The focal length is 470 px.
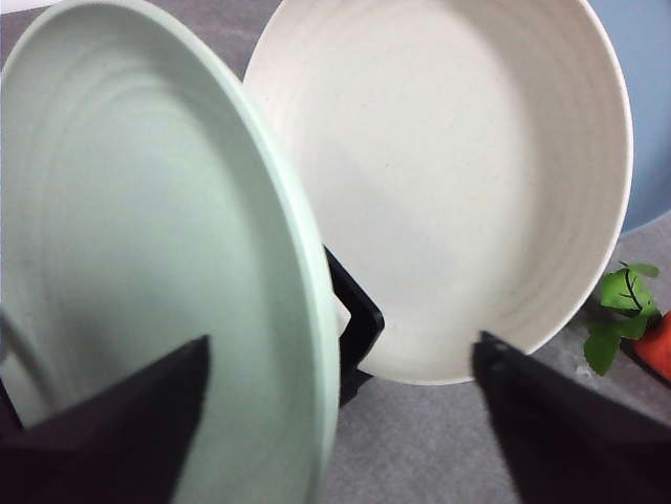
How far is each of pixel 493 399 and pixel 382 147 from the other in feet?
0.519

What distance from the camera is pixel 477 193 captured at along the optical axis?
8.53 inches

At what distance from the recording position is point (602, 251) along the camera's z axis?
170 mm

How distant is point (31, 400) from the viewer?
229mm

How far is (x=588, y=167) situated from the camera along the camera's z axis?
17.4 centimetres

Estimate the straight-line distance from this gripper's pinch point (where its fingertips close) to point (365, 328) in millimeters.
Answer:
87

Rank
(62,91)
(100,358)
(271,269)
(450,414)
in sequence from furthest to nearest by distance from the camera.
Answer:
1. (450,414)
2. (100,358)
3. (62,91)
4. (271,269)

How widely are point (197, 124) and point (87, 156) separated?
0.233ft

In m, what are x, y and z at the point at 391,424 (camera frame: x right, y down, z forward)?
(0.027, 0.096, 0.266)

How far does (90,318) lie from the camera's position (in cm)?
20.8

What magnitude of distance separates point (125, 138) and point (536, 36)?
15.7cm

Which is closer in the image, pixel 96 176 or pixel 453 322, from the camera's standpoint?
pixel 96 176

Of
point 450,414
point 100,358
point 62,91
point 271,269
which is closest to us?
point 271,269

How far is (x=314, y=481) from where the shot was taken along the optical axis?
0.371 ft

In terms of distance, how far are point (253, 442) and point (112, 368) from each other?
3.52 inches

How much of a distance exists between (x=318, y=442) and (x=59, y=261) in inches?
6.53

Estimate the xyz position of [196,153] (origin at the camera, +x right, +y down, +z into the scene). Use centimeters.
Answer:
(-4.7, -3.2, 15.3)

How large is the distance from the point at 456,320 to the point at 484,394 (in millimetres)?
99

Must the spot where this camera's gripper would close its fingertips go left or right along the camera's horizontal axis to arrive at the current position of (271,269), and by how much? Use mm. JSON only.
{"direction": "left", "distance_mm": 20}

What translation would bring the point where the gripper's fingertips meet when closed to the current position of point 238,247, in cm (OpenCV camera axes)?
(-3.2, -2.9, 1.5)

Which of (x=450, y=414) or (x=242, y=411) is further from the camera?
(x=450, y=414)

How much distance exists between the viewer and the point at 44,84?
17.9 cm

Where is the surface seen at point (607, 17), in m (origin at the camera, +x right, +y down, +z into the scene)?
(0.160, -0.143, 0.290)

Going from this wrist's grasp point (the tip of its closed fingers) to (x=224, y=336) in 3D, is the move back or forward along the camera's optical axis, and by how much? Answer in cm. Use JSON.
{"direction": "forward", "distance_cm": 2.2}

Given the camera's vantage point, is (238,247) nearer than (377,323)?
Yes

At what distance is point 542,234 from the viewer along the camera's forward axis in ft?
0.634

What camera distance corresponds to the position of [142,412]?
9.5 cm
